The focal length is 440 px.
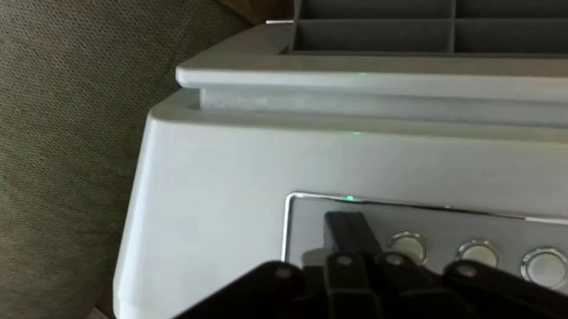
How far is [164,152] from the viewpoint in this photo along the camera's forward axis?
0.657 feet

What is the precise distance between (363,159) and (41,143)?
296 mm

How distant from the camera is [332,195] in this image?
0.591 feet

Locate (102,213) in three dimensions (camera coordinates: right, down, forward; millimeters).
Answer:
(-170, 50, 404)

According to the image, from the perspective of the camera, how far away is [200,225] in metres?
0.195

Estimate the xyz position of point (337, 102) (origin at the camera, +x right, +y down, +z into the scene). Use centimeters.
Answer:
(2.3, -2.4, 19.2)

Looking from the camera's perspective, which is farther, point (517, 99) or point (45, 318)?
point (45, 318)

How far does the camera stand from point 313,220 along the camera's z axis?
0.597ft

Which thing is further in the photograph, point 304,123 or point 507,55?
point 507,55

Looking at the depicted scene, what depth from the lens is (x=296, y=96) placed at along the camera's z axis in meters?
0.197

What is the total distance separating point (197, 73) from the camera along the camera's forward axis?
20.1 centimetres

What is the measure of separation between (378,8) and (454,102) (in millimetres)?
86

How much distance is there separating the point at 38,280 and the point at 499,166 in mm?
434

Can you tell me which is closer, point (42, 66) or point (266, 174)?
point (266, 174)

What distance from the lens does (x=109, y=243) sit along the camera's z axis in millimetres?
435

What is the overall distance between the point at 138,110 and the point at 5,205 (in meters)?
0.158

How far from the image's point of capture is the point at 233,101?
0.207 metres
